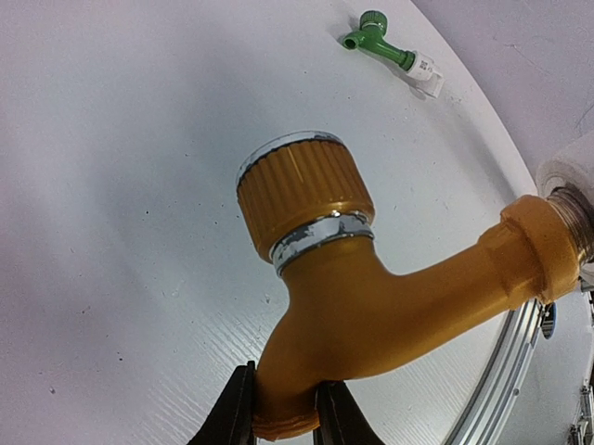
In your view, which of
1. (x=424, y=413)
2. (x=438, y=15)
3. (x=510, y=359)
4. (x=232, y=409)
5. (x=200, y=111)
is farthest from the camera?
(x=438, y=15)

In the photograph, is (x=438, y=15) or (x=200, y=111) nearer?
(x=200, y=111)

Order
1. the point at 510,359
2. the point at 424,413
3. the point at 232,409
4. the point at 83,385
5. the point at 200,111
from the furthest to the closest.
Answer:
the point at 510,359, the point at 424,413, the point at 200,111, the point at 83,385, the point at 232,409

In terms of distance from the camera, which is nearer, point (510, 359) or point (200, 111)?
point (200, 111)

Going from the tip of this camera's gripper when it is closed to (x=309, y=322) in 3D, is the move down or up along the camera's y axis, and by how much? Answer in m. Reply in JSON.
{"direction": "up", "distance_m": 0.026}

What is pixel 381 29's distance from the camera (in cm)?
35.9

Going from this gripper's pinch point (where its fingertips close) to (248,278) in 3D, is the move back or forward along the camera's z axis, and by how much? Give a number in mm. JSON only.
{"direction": "forward", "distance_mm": 137}

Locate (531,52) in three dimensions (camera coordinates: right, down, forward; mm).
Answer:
(468, -318, 428)

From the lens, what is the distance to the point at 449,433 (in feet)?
0.908

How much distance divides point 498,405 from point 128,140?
521mm

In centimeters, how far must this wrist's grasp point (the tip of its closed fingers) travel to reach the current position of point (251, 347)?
13.4

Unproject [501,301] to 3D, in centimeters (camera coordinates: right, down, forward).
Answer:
(5.0, 2.0, 6.1)

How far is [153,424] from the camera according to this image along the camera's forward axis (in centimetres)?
17.1

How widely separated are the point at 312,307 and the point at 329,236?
0.71 inches

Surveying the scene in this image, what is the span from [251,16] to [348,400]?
1.193ft

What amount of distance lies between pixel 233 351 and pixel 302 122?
0.688 feet

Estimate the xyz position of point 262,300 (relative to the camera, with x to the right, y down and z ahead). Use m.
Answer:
(-0.020, 0.063, 0.230)

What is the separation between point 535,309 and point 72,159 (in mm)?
642

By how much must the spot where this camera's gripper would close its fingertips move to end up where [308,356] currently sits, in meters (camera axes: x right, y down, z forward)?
(0.005, -0.017, -0.020)

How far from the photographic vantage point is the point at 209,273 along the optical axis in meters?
0.219

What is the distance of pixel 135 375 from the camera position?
17.7 cm

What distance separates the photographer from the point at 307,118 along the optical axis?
296mm

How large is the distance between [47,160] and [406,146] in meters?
0.361

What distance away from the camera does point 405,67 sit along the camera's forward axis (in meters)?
0.368

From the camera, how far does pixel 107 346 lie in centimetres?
17.4

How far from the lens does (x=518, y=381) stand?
0.334m

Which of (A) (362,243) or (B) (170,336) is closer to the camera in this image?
(A) (362,243)
